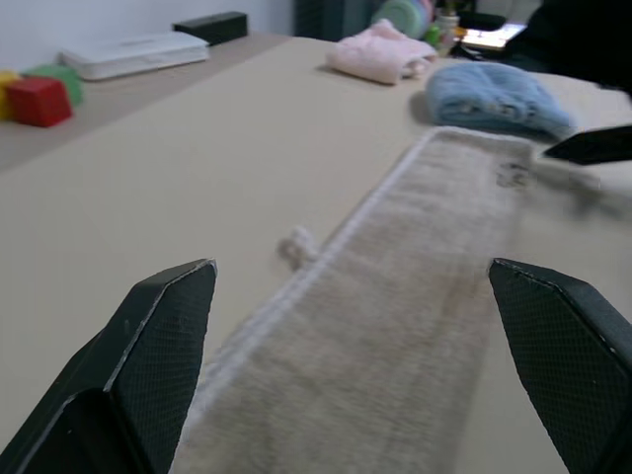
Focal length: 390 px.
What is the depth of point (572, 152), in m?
0.344
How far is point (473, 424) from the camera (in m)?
0.167
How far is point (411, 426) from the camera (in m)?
0.166
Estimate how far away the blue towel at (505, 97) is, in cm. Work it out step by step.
True span ≈ 14.9 cm
Opposite edges: (427, 89), (558, 104)
Span in pixels = √((558 - 427)² + (104 - 89)²) = 132 px
Depth = focal length × true span / span in pixels = 390 × 14.9 / 132 = 44.0 cm
